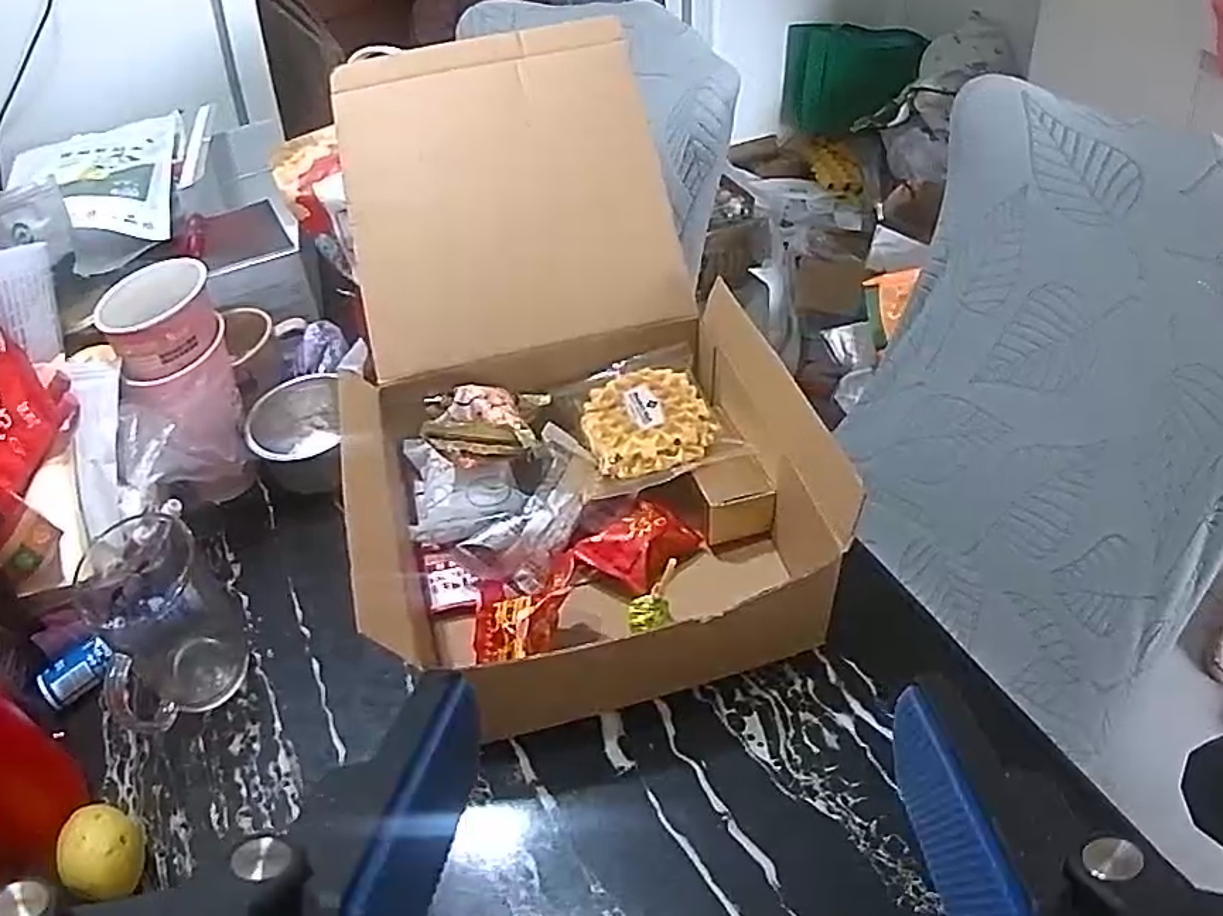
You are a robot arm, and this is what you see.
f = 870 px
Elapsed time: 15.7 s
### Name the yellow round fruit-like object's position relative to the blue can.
Below it, nearer the camera

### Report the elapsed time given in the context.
The elapsed time is 15.7 s.

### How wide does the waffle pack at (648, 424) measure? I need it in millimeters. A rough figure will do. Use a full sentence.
For the waffle pack at (648, 424), the width is 85 mm.

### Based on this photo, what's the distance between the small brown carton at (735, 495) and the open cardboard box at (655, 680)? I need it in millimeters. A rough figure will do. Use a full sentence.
Measured in 3D, the distance from the small brown carton at (735, 495) to the open cardboard box at (655, 680) is 133 mm.

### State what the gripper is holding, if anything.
Nothing; the jaws are open and empty

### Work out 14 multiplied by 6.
84

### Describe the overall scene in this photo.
An open cardboard box holding packaged snacks and other small items sits on a dark, white-veined tabletop. Cups, a glass pitcher, a metal bowl and various packages clutter the left side, while chairs with grey leaf-patterned covers stand behind and to the right. Two blue gripper jaws reach in from the bottom of the view.

